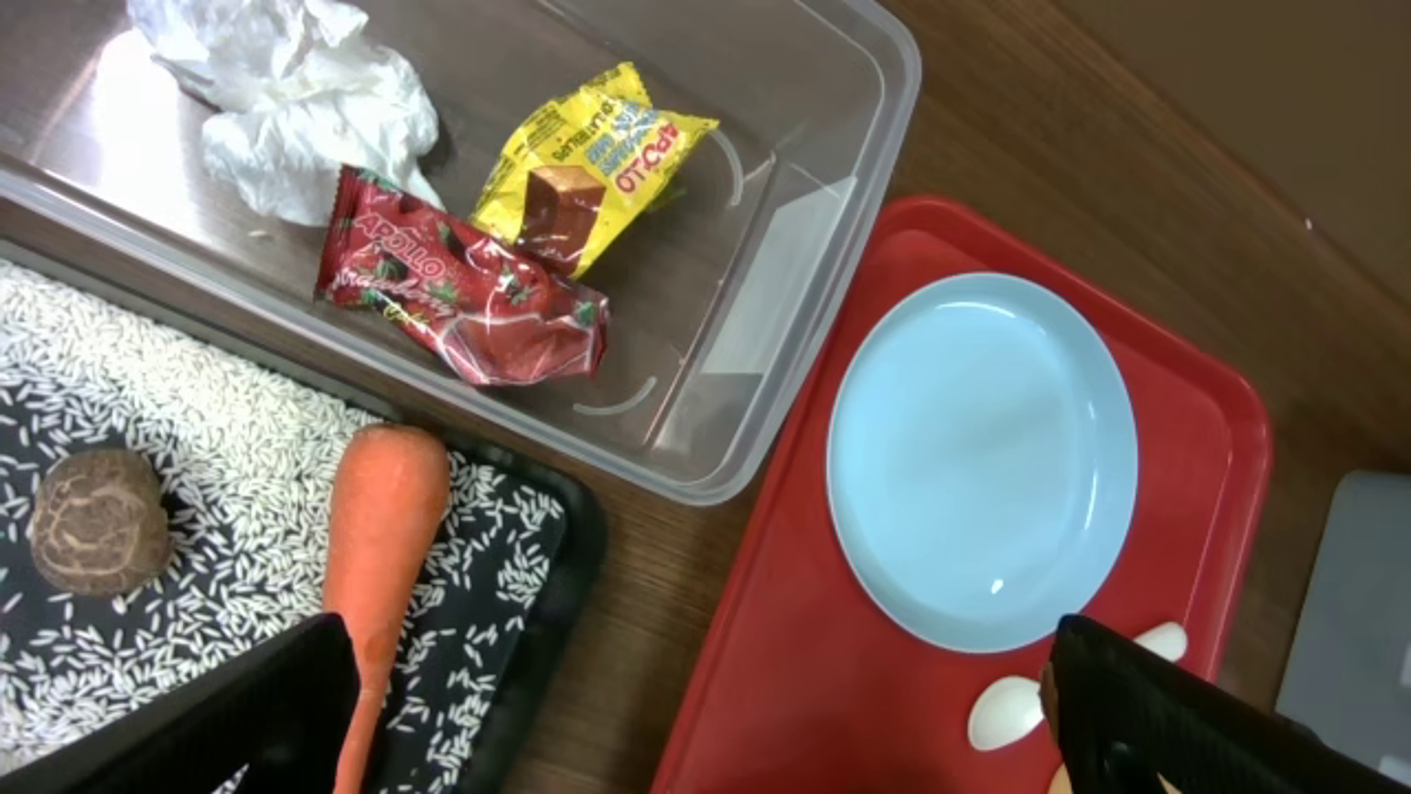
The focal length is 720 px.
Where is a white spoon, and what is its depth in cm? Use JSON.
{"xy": [1006, 715], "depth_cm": 35.7}
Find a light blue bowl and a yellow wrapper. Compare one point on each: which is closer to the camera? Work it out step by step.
Light blue bowl: pixel (982, 433), depth ≈ 37.1 cm
Yellow wrapper: pixel (600, 146), depth ≈ 27.7 cm
Compare the depths: 27.7 < 37.1
Closer: yellow wrapper
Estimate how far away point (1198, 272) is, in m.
0.428
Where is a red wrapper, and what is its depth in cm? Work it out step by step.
Location: (512, 320)
Edge pixels: (329, 228), (593, 370)
Size in pixels = sqrt((593 - 329)^2 + (370 - 228)^2) = 300 px
Physical size ≈ 10.6 cm
Distance from the camera = focal length * physical size / size in pixels = 720 * 10.6 / 300 = 25.4 cm
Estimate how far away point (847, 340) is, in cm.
34.8
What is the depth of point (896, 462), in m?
0.354
